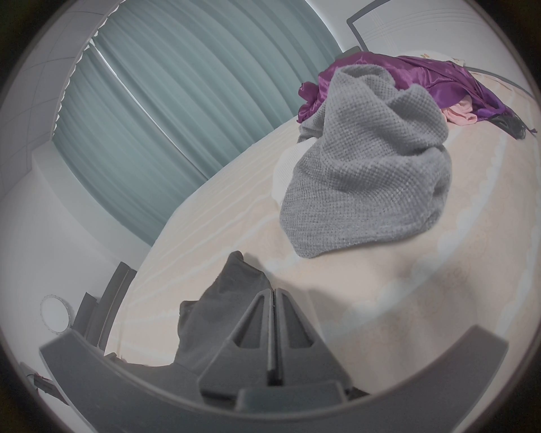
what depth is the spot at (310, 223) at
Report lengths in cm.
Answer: Roughly 12.1 cm.
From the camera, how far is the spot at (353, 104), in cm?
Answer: Roughly 8.2 cm.
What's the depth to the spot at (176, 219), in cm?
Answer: Roughly 76.5 cm.
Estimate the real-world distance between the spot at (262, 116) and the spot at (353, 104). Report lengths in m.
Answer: Roughly 1.265 m.
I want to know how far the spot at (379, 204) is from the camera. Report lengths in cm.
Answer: Roughly 8.7 cm.
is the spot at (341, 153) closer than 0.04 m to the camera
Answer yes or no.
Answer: No.
